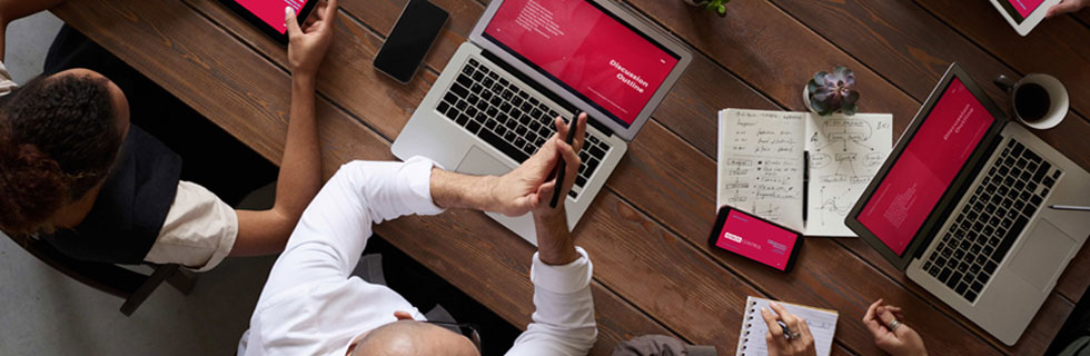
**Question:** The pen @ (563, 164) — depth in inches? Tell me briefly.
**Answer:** Roughly 40.0 inches.

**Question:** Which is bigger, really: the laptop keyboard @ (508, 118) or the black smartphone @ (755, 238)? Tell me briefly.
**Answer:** The laptop keyboard is larger.

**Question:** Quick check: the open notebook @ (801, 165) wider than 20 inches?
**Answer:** No

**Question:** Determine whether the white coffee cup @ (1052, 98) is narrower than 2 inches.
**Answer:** No

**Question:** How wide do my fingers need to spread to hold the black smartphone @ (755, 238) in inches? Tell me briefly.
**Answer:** Around 2.7 inches, I'd say.

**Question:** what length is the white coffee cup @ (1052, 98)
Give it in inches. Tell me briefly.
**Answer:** It measures roughly 5.1 inches.

